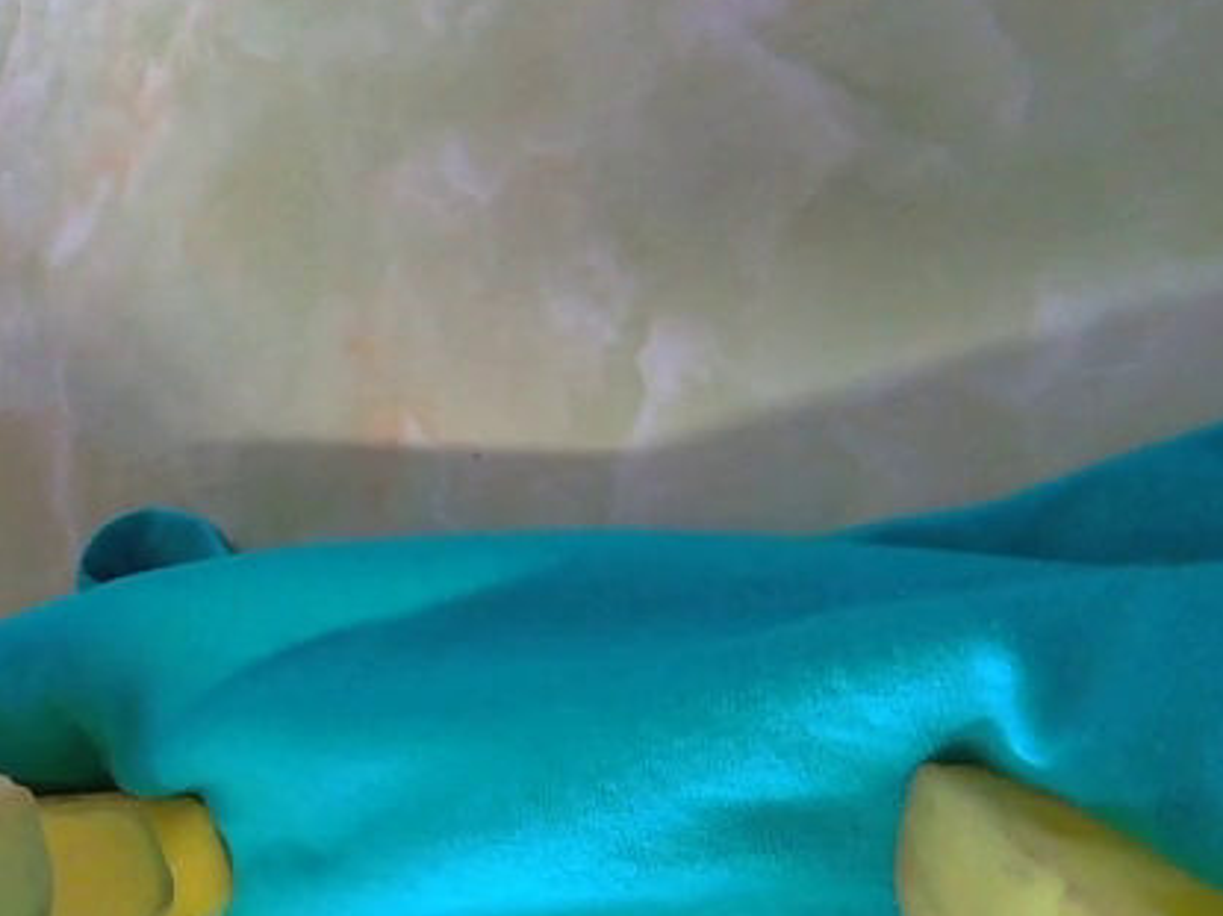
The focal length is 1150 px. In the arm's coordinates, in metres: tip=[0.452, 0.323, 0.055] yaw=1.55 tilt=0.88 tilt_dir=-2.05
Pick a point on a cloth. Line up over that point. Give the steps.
Cloth: at (552, 796)
Where the gripper would land: (655, 751)
Gap right in the picture ≈ -0.013 m
Gap up in the picture ≈ -0.008 m
Picture right, in the arm's axes = (cos(yaw), sin(yaw)) = (cos(1.55), sin(1.55)) = (0.021, 1.000)
Picture up, in the arm's axes = (-sin(yaw), cos(yaw)) = (-1.000, 0.021)
Move = gap right * picture right + gap up * picture up = -0.013 * (0.021, 1.000) + (-0.008) * (-1.000, 0.021) = (0.008, -0.013) m
Goal = tip + move = (0.452, 0.323) + (0.008, -0.013) = (0.460, 0.310) m
Distance to move = sqrt(0.008^2 + (-0.013)^2) = 0.015 m
Lined up before moving (within 0.02 m)? 0.015 < 0.02, so yes
